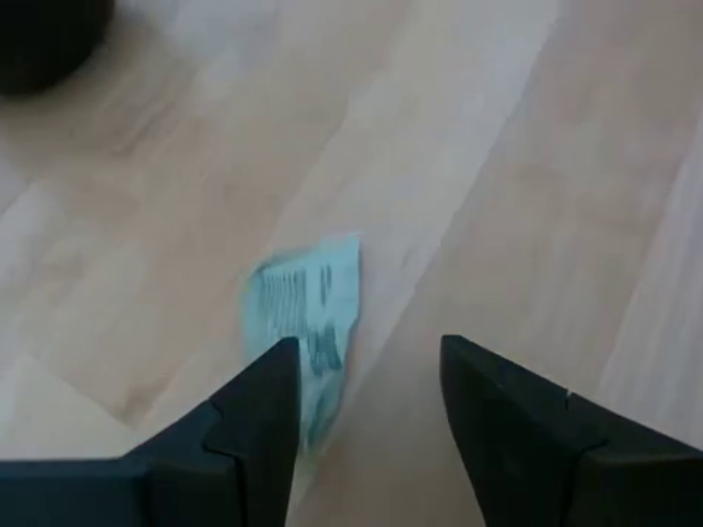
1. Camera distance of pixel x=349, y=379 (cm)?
11.9 cm
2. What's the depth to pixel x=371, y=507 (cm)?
10.6 cm
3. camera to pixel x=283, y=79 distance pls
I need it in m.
0.170 m
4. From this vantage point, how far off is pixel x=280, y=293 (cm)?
13.1 cm
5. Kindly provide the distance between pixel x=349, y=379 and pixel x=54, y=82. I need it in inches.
6.7 in
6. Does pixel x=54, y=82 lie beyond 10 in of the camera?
No
